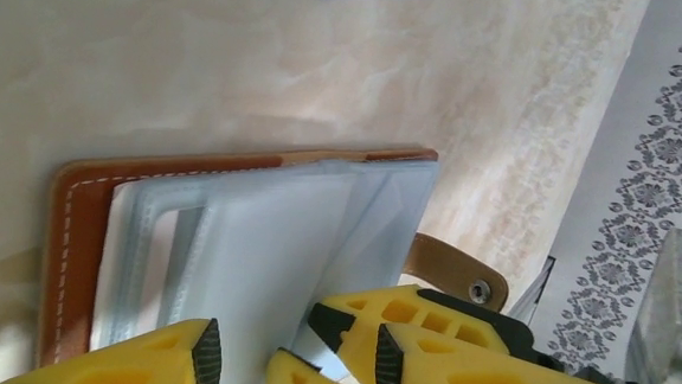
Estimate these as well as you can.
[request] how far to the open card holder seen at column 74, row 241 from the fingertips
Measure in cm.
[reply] ~4.8 cm
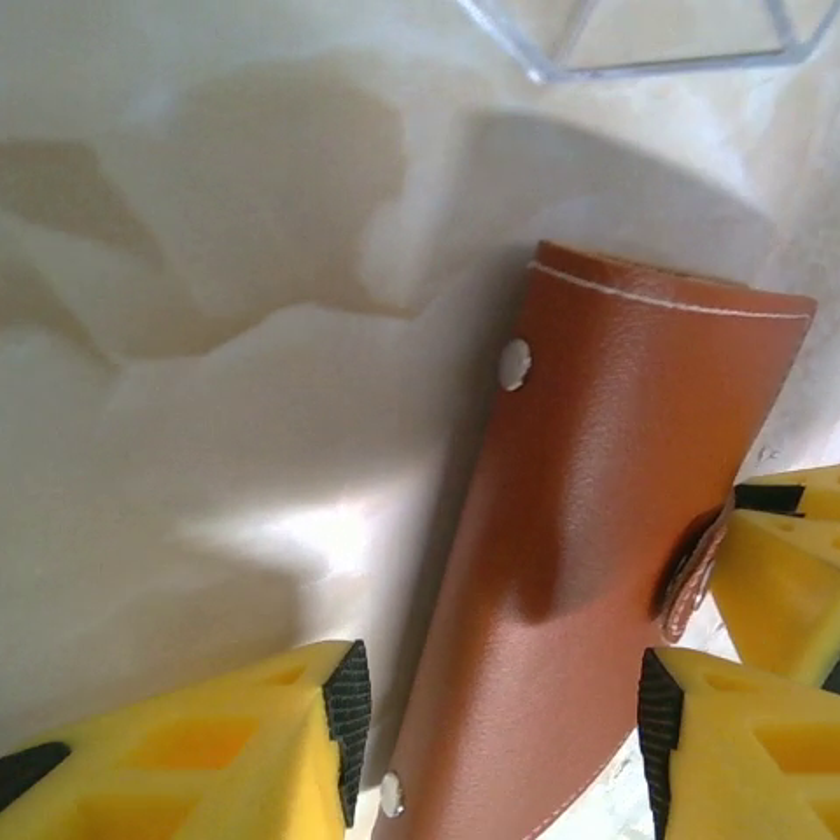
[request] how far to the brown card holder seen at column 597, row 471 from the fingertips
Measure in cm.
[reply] ~3.1 cm
